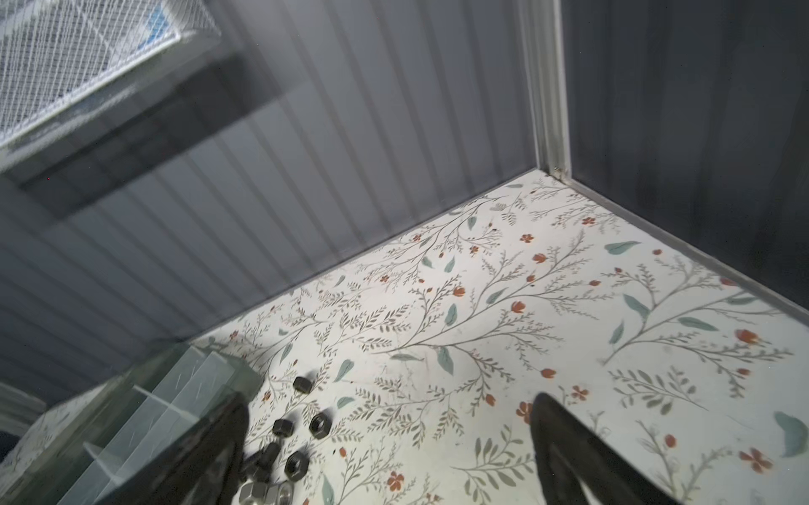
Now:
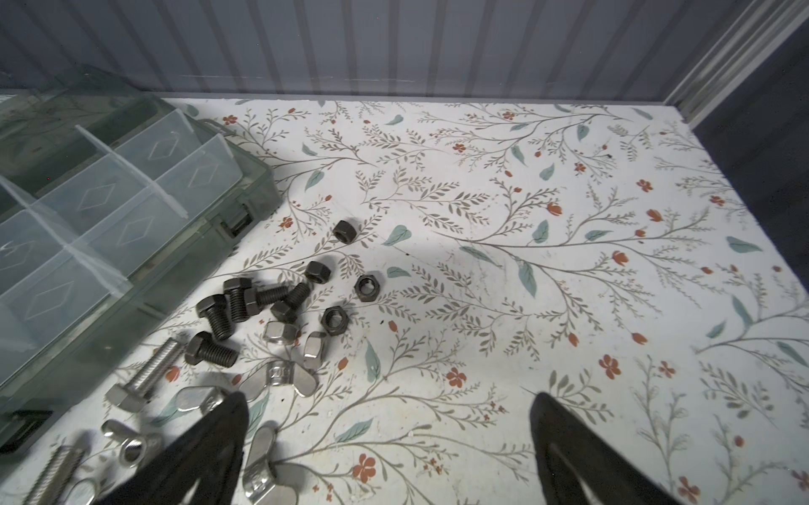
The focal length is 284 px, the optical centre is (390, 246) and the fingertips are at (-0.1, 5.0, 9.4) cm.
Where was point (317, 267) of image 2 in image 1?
[279, 423]
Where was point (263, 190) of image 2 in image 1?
[243, 378]
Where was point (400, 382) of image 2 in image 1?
[350, 504]
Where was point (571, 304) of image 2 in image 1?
[484, 366]
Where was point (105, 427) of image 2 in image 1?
out of view
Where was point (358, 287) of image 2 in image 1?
[312, 428]
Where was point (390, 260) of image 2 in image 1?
[339, 393]
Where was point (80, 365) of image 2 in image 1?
out of view
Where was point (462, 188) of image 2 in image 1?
[389, 308]
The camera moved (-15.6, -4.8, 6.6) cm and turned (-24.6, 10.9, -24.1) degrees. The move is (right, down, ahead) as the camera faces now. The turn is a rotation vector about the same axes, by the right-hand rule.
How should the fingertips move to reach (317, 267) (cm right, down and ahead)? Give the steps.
In image 1: (279, 423)
Lens distortion: small
Corrected for the turn = (279, 423) rotated by (24.6, -10.9, 24.1) degrees = (191, 228)
Shift in x = 191 - 317 = -126 px
Pixels from centre = 191 - 390 = -199 px
Depth = (focal length * move right - pixels from centre * move ahead) / shift = (284 * (-15.6) - (-199) * 6.6) / (-126) = (-4430.4 - (-1313.4)) / (-126) = -3117 / (-126) = 24.7 cm
Right of the camera: about -6.3 cm
Down from the camera: about 1.7 cm
From the fingertips = (right, down, depth) - fingertips = (-6.3, 1.7, 24.7) - (-0.1, 5.0, 9.4) = (-6.2, -3.3, 15.3) cm
Between the fingers? no
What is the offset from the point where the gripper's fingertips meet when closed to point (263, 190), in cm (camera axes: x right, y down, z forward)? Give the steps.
In image 1: (243, 378)
Lens distortion: small
Corrected for the turn = (243, 378) rotated by (24.6, -10.9, 24.1) degrees = (158, 172)
Shift in x = 158 - 263 = -105 px
Pixels from centre = 158 - 390 = -232 px
Depth = (focal length * move right - pixels from centre * move ahead) / shift = (284 * (-15.6) - (-232) * 6.6) / (-105) = (-4430.4 - (-1531.2)) / (-105) = -2899.2 / (-105) = 27.6 cm
Right of the camera: about -12.3 cm
Down from the camera: about -5.1 cm
From the fingertips = (right, down, depth) - fingertips = (-12.3, -5.1, 27.6) - (-0.1, 5.0, 9.4) = (-12.2, -10.1, 18.2) cm
Between the fingers? no
